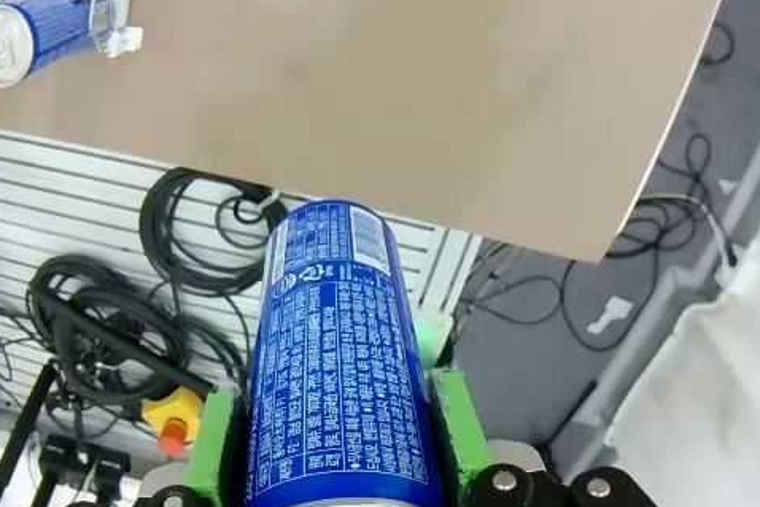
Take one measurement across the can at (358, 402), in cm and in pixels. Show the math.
True size ≈ 4.2 cm
Edges: (252, 395), (427, 408)
Apparent size = √((427 - 252)² + (408 - 395)²) = 175 px
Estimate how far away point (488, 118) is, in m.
0.461
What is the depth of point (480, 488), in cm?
9.6
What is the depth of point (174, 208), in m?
0.641
